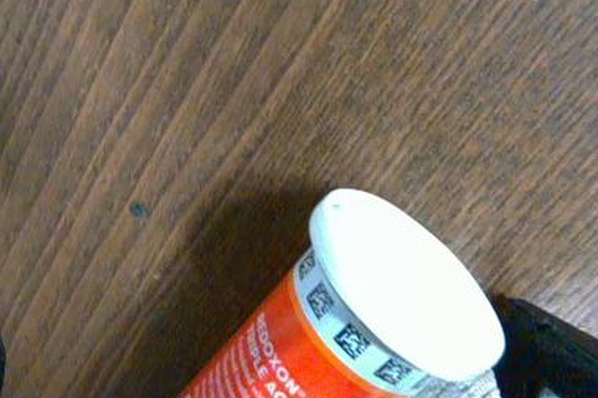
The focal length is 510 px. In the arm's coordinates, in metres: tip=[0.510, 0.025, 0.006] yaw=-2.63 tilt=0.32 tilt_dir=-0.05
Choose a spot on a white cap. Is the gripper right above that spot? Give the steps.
White cap: pixel (406, 288)
Where the gripper would land: (247, 330)
Error right in the picture ≈ 0.026 m
Error up in the picture ≈ 0.018 m
Picture right, in the arm's axes = (cos(yaw), sin(yaw)) = (cos(-2.63), sin(-2.63)) = (-0.872, -0.490)
Picture up, in the arm's axes = (-sin(yaw), cos(yaw)) = (0.490, -0.872)
Move = error right · picture right + error up · picture up = 0.026 · (-0.872, -0.490) + 0.018 · (0.490, -0.872) = (-0.014, -0.028) m
Target = tip + move = (0.510, 0.025) + (-0.014, -0.028) = (0.496, -0.003) m
Length of the move = √((-0.014)² + (-0.028)²) = 0.031 m
Lined up (within 0.02 m)? 0.031 ≥ 0.02, so no
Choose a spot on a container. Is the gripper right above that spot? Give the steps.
Container: pixel (375, 321)
Where the gripper would land: (247, 330)
Error right in the picture ≈ 0.023 m
Error up in the picture ≈ 0.017 m
Picture right, in the arm's axes = (cos(yaw), sin(yaw)) = (cos(-2.63), sin(-2.63)) = (-0.872, -0.490)
Picture up, in the arm's axes = (-sin(yaw), cos(yaw)) = (0.490, -0.872)
Move = error right · picture right + error up · picture up = 0.023 · (-0.872, -0.490) + 0.017 · (0.490, -0.872) = (-0.012, -0.026) m
Target = tip + move = (0.510, 0.025) + (-0.012, -0.026) = (0.498, -0.001) m
Length of the move = √((-0.012)² + (-0.026)²) = 0.029 m
Lined up (within 0.02 m)? 0.029 ≥ 0.02, so no
